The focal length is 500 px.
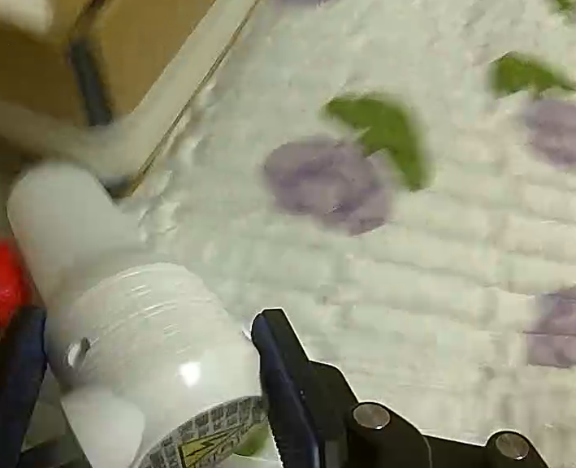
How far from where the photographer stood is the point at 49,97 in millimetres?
108

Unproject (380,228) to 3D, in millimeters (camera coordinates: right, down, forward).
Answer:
(34, -1, 179)

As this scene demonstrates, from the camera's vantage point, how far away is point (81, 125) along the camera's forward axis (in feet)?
0.386

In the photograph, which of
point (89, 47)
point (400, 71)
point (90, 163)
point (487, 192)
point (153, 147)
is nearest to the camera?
point (89, 47)

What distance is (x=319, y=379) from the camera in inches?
3.66

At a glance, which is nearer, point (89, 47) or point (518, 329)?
point (89, 47)

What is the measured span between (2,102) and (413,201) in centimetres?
14.4

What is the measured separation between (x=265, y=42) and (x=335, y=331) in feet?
0.417

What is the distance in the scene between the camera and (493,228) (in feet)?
0.604

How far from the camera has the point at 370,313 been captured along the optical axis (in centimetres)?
16.7

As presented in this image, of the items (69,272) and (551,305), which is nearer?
(69,272)

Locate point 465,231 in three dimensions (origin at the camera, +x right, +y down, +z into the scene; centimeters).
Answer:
(6.8, 0.0, 18.2)

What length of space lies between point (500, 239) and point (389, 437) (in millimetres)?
127

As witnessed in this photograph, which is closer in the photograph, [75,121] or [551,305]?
[75,121]

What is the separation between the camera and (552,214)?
18.8 centimetres

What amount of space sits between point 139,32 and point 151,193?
0.276ft

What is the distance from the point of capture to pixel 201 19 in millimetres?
144

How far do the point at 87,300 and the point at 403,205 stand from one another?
4.82 inches

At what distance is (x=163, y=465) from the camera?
0.299 ft

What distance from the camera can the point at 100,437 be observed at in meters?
0.083

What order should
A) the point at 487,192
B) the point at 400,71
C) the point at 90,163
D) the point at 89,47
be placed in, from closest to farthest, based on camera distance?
the point at 89,47 < the point at 90,163 < the point at 487,192 < the point at 400,71

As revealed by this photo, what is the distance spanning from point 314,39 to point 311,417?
17.6cm

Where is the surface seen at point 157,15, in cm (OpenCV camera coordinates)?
(-3.0, -5.3, 11.0)
